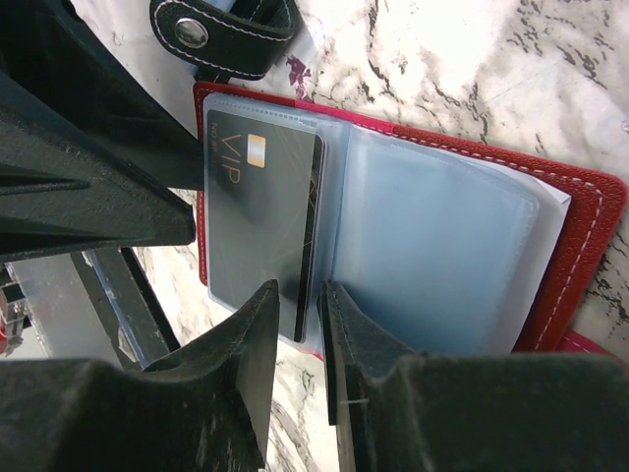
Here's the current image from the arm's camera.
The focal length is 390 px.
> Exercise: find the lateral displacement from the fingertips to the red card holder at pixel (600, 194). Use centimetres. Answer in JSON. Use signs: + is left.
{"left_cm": -6.9}
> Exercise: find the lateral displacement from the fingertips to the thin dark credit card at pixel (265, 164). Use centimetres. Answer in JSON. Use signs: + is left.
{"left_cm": 1.3}
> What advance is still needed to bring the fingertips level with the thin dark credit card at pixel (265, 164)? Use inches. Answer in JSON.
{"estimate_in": 1.2}
